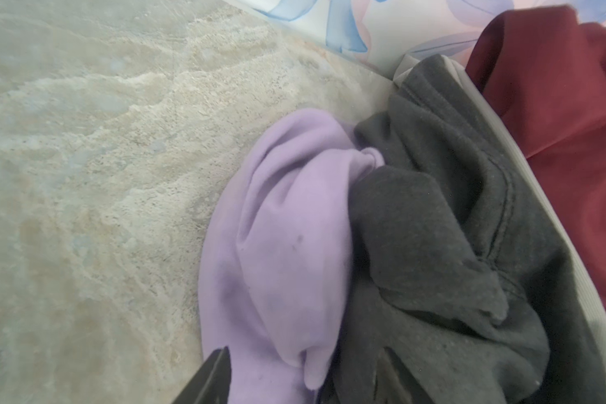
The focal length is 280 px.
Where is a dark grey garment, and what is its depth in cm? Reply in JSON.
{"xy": [464, 289], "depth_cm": 9.2}
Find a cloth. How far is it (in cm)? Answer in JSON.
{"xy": [275, 260], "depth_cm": 12.2}
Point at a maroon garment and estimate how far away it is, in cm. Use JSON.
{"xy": [595, 95], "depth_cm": 13.2}
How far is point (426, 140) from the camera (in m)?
0.156
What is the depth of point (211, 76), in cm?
20.0
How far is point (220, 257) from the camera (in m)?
0.143
